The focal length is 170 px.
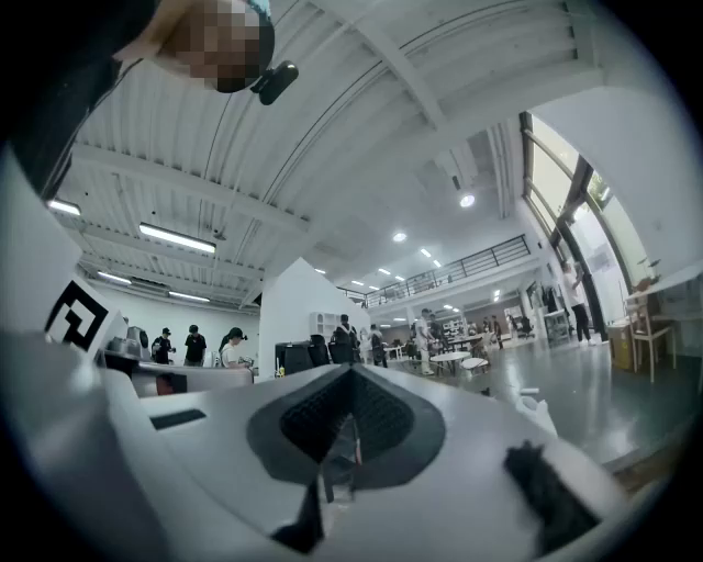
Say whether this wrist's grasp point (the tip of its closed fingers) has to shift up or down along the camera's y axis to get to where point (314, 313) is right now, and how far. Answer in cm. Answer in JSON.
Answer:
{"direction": "down", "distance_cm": 75.4}

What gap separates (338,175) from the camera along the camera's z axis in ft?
5.022

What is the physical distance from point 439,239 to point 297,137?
6.932 meters

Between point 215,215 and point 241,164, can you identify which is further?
point 215,215

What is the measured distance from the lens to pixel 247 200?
1.549 m

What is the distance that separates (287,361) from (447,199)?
6823 mm

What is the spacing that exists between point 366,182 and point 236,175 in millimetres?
1350

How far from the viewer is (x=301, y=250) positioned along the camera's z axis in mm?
2360

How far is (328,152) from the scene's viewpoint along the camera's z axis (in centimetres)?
128.4

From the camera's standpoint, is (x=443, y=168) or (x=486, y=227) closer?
(x=443, y=168)

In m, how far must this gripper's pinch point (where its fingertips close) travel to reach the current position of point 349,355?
1.820

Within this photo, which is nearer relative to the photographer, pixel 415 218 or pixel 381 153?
pixel 381 153

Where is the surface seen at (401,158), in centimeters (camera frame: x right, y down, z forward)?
(39.5, -109.9, 122.8)

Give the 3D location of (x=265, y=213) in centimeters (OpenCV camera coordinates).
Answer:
(-106.2, -80.8, 169.1)

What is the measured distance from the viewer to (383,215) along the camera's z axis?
6030 millimetres

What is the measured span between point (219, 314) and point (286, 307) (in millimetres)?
2763

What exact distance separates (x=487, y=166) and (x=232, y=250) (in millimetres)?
7045

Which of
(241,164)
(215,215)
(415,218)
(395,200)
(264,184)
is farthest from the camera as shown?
(415,218)

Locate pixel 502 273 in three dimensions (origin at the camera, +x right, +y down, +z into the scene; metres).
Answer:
(5.053, -0.314, 4.616)

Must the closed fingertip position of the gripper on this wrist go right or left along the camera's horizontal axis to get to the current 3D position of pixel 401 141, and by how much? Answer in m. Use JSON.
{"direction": "right", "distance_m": 0.404}

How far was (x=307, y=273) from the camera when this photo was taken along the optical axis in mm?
4611

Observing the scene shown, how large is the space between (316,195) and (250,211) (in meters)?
0.773

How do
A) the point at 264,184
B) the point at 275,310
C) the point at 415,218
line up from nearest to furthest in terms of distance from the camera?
the point at 264,184 → the point at 275,310 → the point at 415,218

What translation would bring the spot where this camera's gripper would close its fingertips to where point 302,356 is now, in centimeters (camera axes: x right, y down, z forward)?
(-90.5, 118.8, 247.2)

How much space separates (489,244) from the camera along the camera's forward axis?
5.206 m

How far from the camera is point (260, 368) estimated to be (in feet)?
7.857

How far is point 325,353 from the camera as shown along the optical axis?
87.72 inches
